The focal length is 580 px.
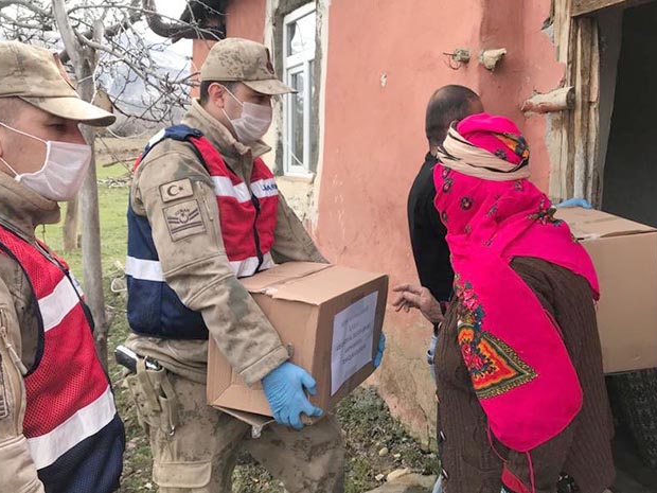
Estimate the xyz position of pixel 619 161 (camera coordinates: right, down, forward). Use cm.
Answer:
(237, -69, 463)

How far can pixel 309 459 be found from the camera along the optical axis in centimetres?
236

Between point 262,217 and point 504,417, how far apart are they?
4.17ft

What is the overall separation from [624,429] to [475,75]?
2.24 meters

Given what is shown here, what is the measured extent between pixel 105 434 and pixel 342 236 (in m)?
3.14

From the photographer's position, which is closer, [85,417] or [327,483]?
[85,417]

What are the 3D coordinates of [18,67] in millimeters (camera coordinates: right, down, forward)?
(-702, -407, 1368)

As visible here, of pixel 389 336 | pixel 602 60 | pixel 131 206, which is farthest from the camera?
pixel 389 336

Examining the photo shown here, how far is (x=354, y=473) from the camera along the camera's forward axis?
3384mm

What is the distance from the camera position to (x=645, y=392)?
9.76 ft

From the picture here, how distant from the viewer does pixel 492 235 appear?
1.60m

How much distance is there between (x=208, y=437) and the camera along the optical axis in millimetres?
2160

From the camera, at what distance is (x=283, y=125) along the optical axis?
19.5 feet

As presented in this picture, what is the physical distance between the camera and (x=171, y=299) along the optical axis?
2.06 metres

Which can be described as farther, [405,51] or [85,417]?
[405,51]

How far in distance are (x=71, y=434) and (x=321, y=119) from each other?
12.3 ft

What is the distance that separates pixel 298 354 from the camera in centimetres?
188

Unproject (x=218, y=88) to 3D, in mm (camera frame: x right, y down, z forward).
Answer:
(-418, -604, 2261)

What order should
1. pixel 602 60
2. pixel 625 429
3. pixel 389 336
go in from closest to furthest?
1. pixel 602 60
2. pixel 625 429
3. pixel 389 336

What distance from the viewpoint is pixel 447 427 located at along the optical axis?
5.76 ft

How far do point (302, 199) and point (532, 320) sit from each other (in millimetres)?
3899

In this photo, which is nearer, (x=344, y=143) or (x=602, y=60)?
(x=602, y=60)

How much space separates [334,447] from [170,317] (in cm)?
88
